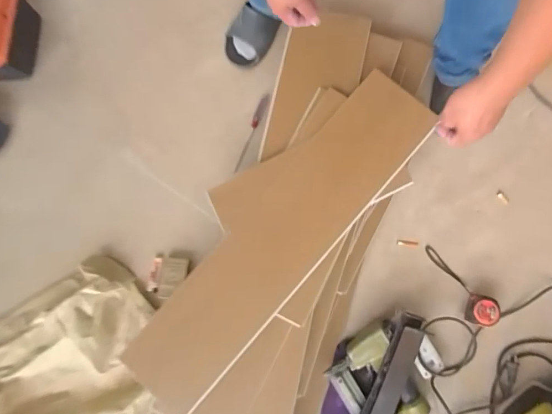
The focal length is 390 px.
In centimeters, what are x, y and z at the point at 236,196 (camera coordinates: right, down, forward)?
(-8.4, -2.5, 86.3)

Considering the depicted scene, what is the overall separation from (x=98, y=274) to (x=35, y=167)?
1.463 ft

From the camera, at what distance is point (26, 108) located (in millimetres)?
1112

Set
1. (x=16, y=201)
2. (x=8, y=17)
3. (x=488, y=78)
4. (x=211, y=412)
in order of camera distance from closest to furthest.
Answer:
(x=488, y=78) < (x=211, y=412) < (x=8, y=17) < (x=16, y=201)

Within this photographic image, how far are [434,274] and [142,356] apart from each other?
64.9 cm

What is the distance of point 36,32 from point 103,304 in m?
0.76

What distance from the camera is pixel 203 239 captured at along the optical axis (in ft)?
3.07

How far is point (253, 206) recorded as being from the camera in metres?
0.86

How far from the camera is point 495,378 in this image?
2.730 feet

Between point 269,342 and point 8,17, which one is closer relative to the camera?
point 269,342

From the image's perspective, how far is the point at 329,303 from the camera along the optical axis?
2.777 feet

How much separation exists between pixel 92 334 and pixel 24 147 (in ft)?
1.87

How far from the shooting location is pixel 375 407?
0.80 metres

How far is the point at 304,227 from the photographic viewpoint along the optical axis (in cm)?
83.5

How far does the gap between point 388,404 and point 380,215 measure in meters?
0.39

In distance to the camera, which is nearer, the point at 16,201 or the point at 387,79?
the point at 387,79

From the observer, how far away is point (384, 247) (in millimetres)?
886

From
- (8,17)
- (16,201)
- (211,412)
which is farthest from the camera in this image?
(16,201)

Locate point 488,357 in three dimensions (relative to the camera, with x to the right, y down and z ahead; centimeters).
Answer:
(48.2, 33.9, 85.1)

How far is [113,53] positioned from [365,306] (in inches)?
39.45

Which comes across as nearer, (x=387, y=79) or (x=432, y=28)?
(x=387, y=79)

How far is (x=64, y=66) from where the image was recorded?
3.779 feet

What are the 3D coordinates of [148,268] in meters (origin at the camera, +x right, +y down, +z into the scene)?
(-0.290, 0.139, 0.942)
